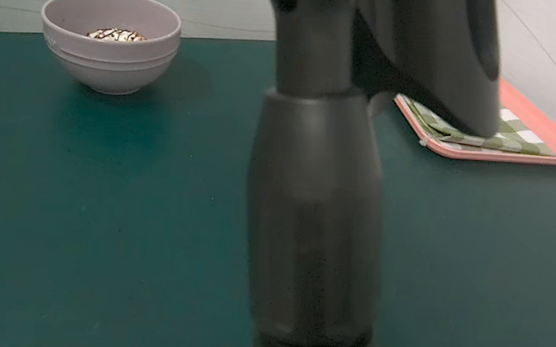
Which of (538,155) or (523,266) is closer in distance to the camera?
(523,266)

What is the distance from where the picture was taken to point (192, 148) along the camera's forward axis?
387 millimetres

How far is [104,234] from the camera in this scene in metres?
0.297

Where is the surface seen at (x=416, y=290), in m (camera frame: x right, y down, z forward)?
(0.100, 0.076, 0.314)

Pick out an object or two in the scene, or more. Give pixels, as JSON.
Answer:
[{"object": "bowl", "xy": [110, 40]}]

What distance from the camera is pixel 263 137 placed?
0.072 metres

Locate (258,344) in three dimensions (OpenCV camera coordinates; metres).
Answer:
(-0.003, 0.028, 0.081)

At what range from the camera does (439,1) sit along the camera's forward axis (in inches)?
3.38

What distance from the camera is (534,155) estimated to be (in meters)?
0.482

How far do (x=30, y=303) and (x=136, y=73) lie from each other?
206mm

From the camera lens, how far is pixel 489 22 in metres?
0.098

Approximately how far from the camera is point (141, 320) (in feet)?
0.840

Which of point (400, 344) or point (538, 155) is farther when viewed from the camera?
point (538, 155)

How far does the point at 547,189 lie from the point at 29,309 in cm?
47.9

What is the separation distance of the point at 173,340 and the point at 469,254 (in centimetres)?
24.1

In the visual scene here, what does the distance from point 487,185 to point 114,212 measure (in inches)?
13.98

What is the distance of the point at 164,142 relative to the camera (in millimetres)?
386

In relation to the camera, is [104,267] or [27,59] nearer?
[104,267]
